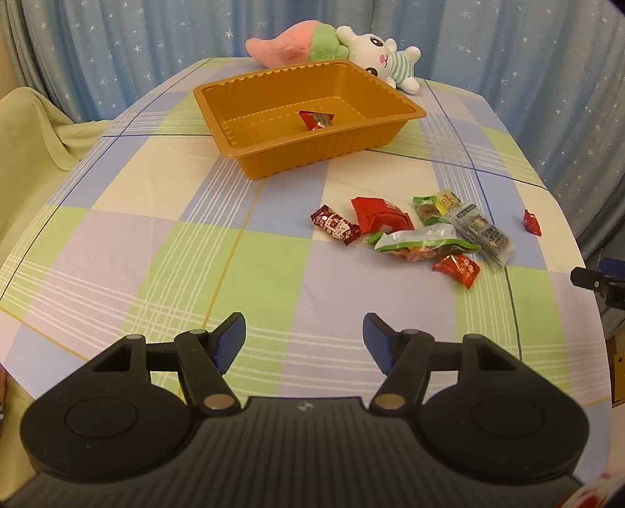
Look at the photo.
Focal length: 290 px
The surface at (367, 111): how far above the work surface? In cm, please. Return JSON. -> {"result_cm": 1.8}
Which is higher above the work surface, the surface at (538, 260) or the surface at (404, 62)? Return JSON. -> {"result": "surface at (404, 62)"}
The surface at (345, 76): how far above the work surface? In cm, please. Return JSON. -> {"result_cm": 5.0}
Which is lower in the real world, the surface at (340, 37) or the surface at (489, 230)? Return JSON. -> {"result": "surface at (489, 230)"}
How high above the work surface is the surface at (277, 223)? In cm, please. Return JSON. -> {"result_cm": 0.0}
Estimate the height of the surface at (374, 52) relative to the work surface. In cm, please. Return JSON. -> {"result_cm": 8.3}
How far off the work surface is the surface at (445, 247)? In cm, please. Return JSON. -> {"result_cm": 2.3}
